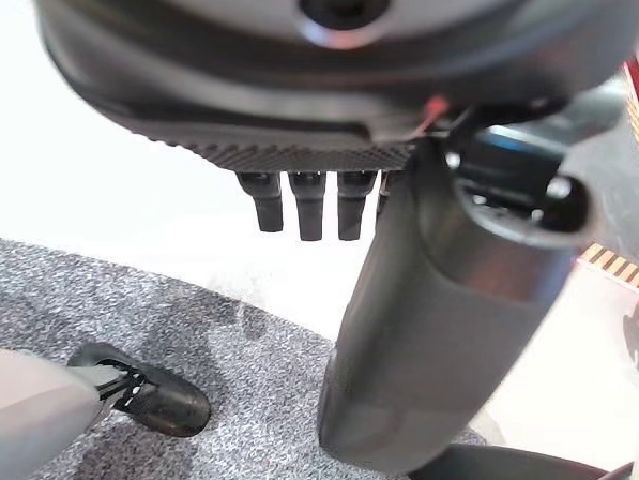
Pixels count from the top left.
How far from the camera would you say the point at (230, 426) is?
~0.473 m.

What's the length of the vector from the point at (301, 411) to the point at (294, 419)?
~0.014 m.

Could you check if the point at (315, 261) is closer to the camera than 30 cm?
Nope.

